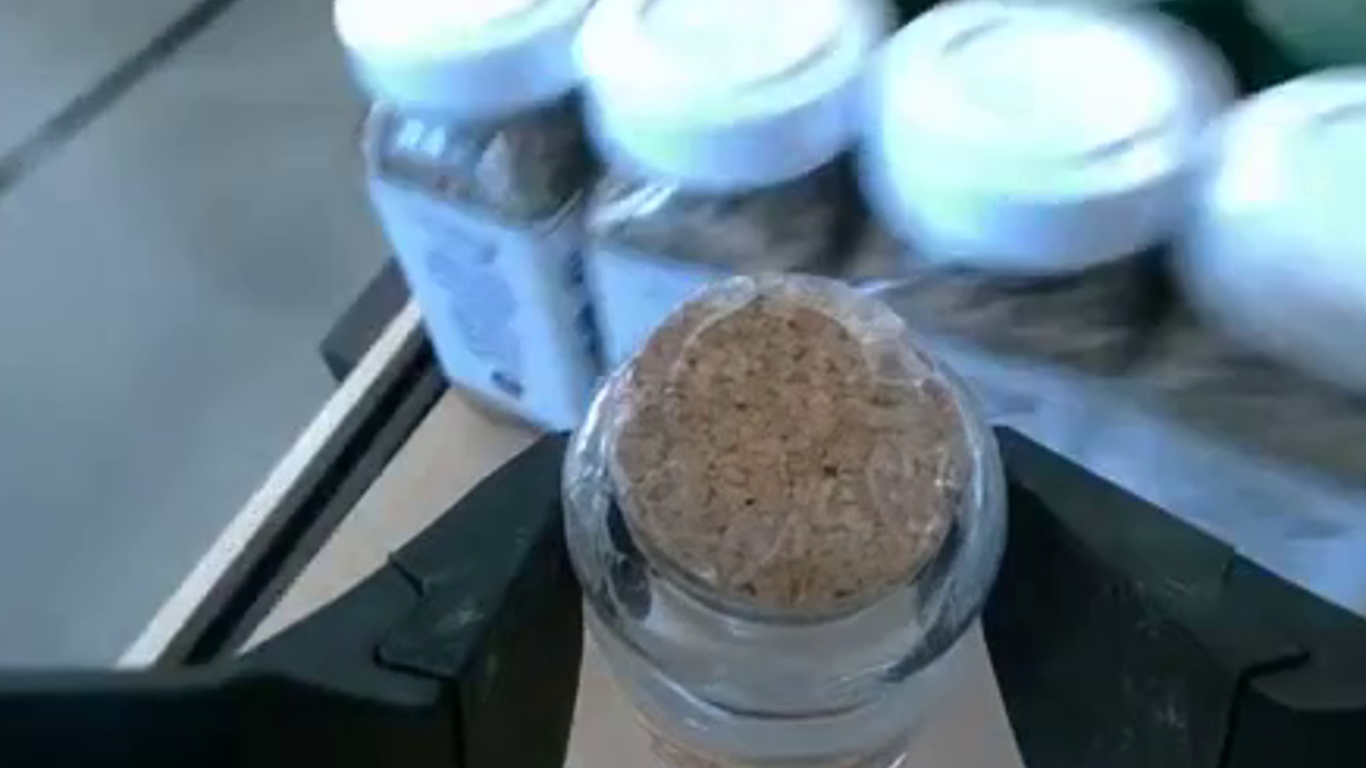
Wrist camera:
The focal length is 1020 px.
Q1. narrower than 20 mm, the cork-coloured lid at (791, 446)?
A1. No.

Q2. If I'm looking through this camera, how far away is the cork-coloured lid at (791, 446)? (in millimeters) Leave out the unit.
A2. 86

Q3. How far is the white-lidded jar at (1047, 101) to the cork-coloured lid at (791, 446)? (in millimeters) Leave out the unit.
A3. 66

Q4. How far does the camera sit from the white-lidded jar at (1047, 101)? (in millimeters) Leave out the unit.
A4. 127

